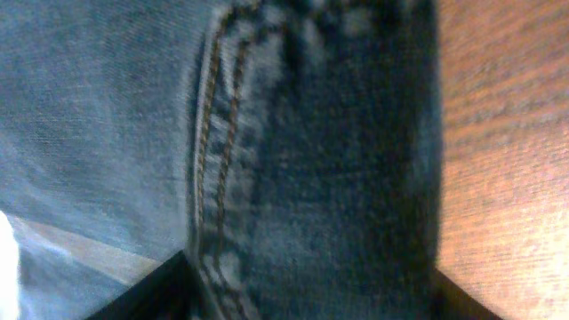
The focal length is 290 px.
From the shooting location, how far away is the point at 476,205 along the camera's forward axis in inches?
4.11

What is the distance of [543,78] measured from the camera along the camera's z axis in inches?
3.55

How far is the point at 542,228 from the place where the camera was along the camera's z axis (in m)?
0.10

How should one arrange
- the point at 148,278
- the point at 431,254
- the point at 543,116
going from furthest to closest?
the point at 431,254 > the point at 543,116 > the point at 148,278

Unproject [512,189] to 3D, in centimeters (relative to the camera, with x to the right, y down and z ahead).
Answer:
(7.9, 1.1, 9.8)

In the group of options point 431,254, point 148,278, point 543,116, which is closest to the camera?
point 148,278

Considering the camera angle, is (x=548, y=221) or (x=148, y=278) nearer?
(x=148, y=278)

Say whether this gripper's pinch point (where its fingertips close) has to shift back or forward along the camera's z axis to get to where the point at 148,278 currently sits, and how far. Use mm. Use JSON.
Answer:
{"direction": "back", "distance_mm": 24}

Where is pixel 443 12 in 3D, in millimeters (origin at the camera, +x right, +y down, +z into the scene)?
(57, -52, 102)

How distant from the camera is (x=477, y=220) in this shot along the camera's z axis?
0.344ft

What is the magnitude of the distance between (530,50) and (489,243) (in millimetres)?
67

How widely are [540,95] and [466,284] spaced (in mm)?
72

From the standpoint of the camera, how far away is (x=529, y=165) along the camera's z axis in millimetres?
95

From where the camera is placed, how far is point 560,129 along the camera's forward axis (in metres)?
0.09

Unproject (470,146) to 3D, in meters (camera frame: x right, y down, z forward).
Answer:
(0.068, -0.005, 0.103)

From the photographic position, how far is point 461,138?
0.10 metres

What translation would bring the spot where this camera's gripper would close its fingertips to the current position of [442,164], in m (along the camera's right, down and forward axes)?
(0.061, -0.033, 0.014)

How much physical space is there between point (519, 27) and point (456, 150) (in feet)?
0.14

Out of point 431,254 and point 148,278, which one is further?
point 431,254

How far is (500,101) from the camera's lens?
0.10m

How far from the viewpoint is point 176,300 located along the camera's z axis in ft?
0.25

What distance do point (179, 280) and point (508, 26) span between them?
0.13 meters

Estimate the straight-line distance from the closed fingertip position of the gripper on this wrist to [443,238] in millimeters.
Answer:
65

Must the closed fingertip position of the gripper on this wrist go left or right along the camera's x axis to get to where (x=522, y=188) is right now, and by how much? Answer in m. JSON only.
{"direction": "right", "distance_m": 0.082}

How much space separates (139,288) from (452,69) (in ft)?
0.39
